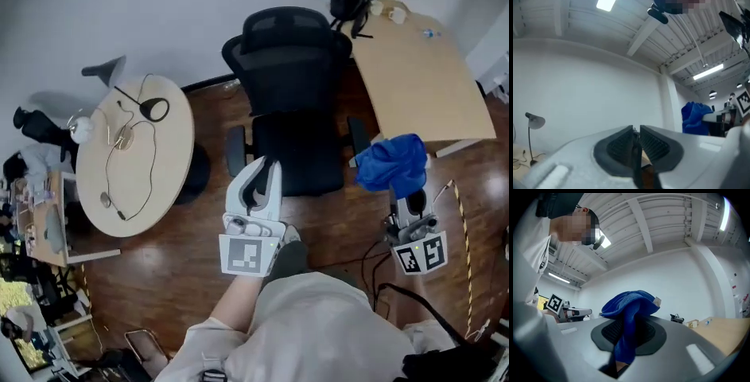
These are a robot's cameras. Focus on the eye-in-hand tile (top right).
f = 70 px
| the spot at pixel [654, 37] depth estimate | 1251 millimeters |
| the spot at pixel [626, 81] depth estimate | 1325 millimeters |
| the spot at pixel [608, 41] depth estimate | 1307 millimeters |
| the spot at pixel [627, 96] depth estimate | 1250 millimeters |
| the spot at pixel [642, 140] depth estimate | 102 millimeters |
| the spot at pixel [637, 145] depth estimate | 514 millimeters |
